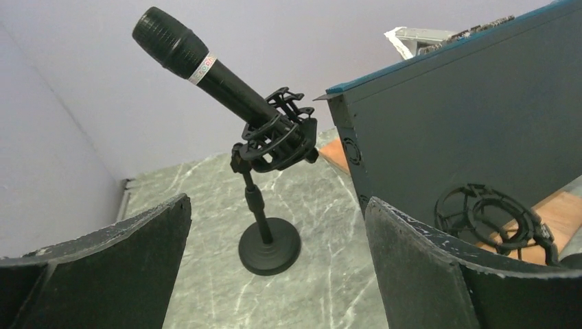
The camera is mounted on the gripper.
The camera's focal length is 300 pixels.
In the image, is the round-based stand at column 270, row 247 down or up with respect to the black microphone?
Down.
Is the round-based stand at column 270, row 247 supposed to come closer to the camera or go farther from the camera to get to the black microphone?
Closer.
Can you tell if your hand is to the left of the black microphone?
No.
